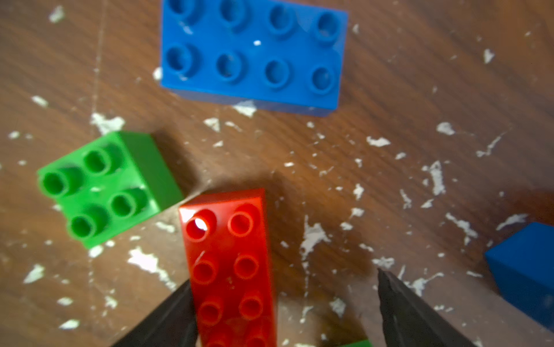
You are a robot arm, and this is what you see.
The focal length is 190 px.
### How much further along its pointing direction must the tool tip go to reach the level of the long blue brick at x=254, y=54? A rough figure will do.
Roughly 15 mm ahead of the tips.

### Identify whether the green square brick at x=105, y=186 is left or right of the gripper in the image.
It's left for the green square brick at x=105, y=186.

### Figure out whether the long blue brick at x=254, y=54 lies left or right of the hand.
For the long blue brick at x=254, y=54, it's left.

### teleop check: sideways distance from claw to the long red brick at x=230, y=270? A rough figure will do.
Estimate: 22 mm to the left.

### From the wrist camera's point of view, how high or low is the green square brick at x=105, y=186 relative to the gripper's aim? A rough figure will do.
About 53 mm up.

### What distance is the green square brick at x=105, y=186 from the camera at? A rough figure will do.
Estimated at 70 mm.

